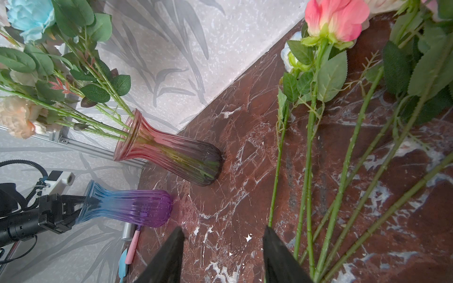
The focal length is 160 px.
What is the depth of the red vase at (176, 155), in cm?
33.9
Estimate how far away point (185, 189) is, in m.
0.487
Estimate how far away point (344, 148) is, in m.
0.222
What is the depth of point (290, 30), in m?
0.382
